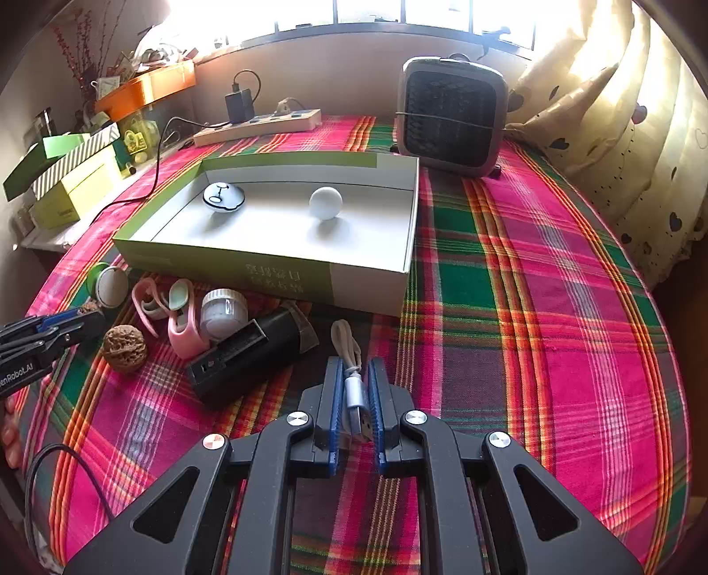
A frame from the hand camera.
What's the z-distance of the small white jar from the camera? The camera sees the small white jar at a depth of 0.127 meters.
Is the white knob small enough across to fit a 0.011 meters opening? No
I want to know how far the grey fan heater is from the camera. From the look of it, the grey fan heater is 0.217 meters from the camera.
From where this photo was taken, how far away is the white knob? The range from the camera to the white knob is 0.197 meters.
